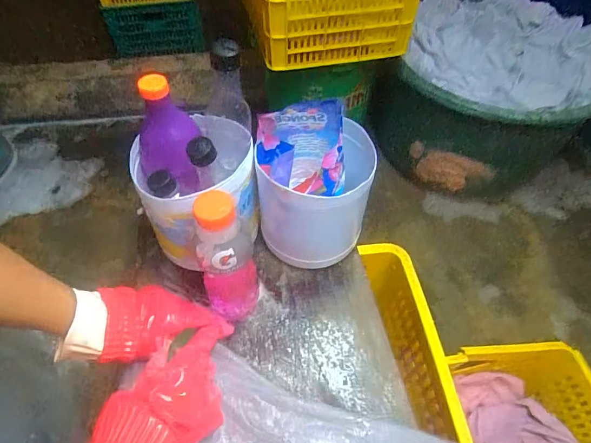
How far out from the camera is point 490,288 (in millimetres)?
1279

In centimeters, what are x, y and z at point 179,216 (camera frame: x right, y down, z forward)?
(-13.6, -0.5, 45.8)

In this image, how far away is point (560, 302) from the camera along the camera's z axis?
125.9 centimetres

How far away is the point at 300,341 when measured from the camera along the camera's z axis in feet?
1.696

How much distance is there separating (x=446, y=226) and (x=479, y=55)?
54.9 centimetres

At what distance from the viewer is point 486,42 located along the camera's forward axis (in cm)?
122.1

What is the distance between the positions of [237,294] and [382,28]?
855 millimetres

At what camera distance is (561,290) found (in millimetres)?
1282

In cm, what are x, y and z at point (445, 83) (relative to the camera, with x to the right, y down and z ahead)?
(47.9, -43.9, 124.7)

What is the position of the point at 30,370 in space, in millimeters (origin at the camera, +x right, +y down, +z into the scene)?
(-397, 224, 587)

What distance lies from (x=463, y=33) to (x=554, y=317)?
950mm

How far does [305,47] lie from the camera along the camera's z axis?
3.399 ft

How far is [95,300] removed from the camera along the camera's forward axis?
0.457 m

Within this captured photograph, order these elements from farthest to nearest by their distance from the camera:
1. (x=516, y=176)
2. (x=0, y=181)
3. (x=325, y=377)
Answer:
(x=0, y=181) → (x=516, y=176) → (x=325, y=377)

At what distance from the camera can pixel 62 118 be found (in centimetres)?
166.6

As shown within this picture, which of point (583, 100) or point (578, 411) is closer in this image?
point (578, 411)

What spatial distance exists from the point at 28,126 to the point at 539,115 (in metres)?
1.890

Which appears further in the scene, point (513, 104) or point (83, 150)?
point (83, 150)

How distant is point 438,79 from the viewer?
125.0 centimetres

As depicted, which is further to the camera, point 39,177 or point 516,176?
point 39,177

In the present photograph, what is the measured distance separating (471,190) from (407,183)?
222mm

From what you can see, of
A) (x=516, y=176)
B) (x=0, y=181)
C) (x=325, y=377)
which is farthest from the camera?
(x=0, y=181)

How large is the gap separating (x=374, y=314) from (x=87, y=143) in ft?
5.395
